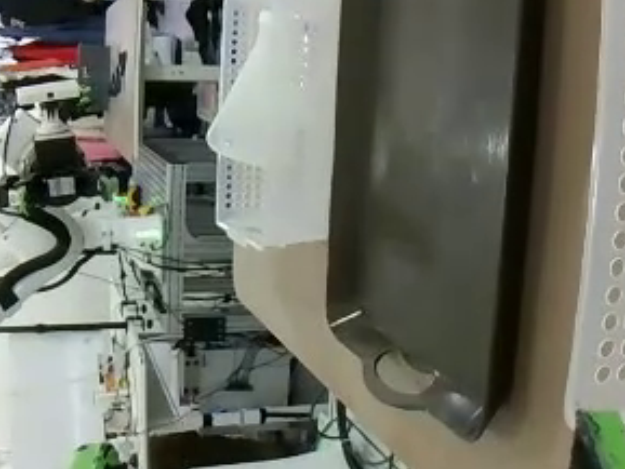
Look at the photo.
Query: Which of these is closer to the viewer: the spot at 470,11 or the spot at 565,48?
Result: The spot at 565,48.
Query: Is the spot at 236,424 further away from the camera than the spot at 623,212?
Result: Yep.
Query: What's the depth to the spot at 104,277?
Result: Around 291.4 cm.
Query: Say the depth of the spot at 388,284.
Result: Around 66.6 cm.
Query: Check: the spot at 1,178 nearer than 200 cm to camera?
Result: Yep.
Query: So how far is the spot at 623,212 from the spot at 104,277?
Result: Around 276.7 cm.
Query: how far away is the spot at 236,424 from the spot at 1,178
Result: Around 196.5 cm.
